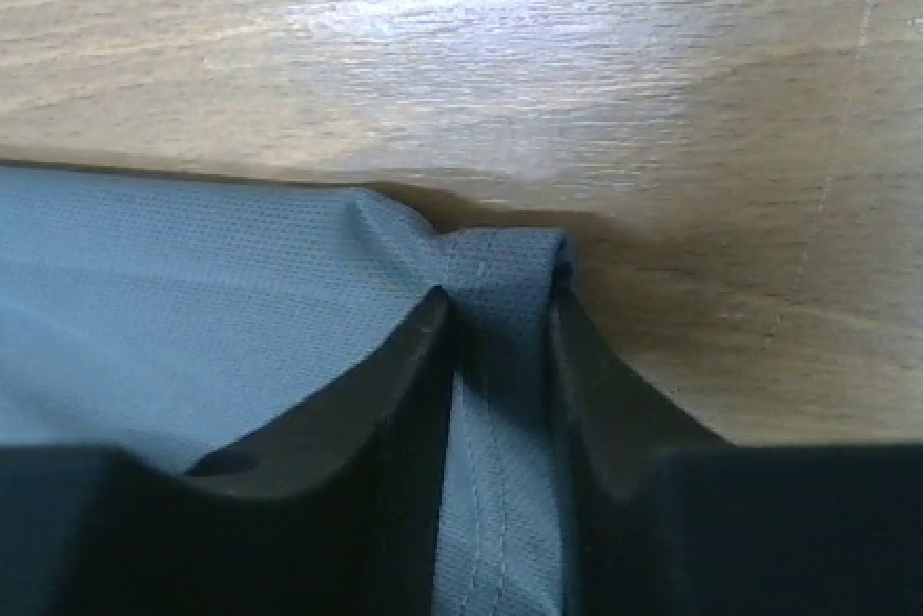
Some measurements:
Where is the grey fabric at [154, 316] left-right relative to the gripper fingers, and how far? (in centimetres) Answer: 7.9 cm left
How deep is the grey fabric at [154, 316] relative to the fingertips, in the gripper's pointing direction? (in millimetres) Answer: 19 mm
